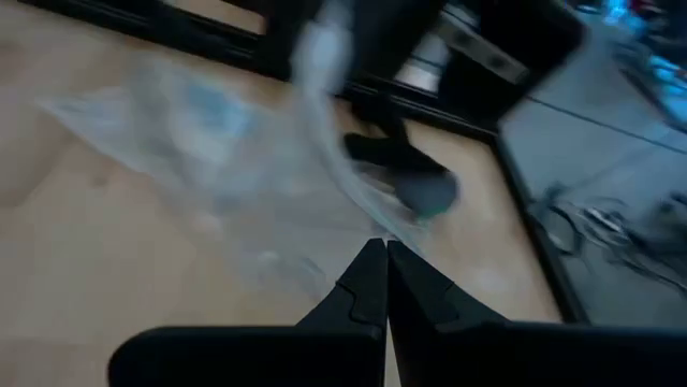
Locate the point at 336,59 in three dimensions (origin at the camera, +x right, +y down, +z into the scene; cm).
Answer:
(-0.3, -3.8, 9.8)

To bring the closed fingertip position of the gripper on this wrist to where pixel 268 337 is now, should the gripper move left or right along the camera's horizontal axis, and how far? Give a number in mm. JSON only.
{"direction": "left", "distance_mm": 19}

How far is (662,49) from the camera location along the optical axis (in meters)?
3.959

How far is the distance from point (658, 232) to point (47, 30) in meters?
2.778

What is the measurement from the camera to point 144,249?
0.908 feet

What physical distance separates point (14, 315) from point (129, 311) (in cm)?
6.4

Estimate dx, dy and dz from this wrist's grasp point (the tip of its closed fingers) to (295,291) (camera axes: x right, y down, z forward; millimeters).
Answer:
(-54, 65, 189)

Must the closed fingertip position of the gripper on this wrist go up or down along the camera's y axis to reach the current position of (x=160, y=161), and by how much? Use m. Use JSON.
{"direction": "up", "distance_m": 0.049}

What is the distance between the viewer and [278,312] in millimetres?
282

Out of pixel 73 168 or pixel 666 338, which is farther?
pixel 73 168

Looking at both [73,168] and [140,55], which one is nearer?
[73,168]

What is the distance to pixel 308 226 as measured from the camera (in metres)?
0.347

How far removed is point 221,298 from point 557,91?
3613 mm

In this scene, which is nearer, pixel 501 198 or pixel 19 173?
pixel 19 173

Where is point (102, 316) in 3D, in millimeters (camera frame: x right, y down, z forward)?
(-169, 85, 238)

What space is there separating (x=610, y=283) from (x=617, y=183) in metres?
1.050

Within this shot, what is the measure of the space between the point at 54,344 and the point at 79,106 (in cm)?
23.3

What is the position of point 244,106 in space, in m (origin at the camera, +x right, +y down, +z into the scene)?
(-0.126, -0.106, 0.428)

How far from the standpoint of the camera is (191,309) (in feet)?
0.856

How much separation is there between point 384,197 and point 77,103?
1.091ft

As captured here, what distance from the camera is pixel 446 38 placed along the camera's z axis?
16.3 cm

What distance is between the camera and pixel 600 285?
1.571 m

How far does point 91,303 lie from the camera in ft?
0.790

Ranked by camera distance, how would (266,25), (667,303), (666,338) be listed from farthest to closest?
(667,303), (266,25), (666,338)

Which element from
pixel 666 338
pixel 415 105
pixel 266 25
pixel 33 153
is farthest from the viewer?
pixel 415 105

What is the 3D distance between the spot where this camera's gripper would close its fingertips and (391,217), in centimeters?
28.4

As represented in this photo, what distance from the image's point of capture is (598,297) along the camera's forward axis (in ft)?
4.980
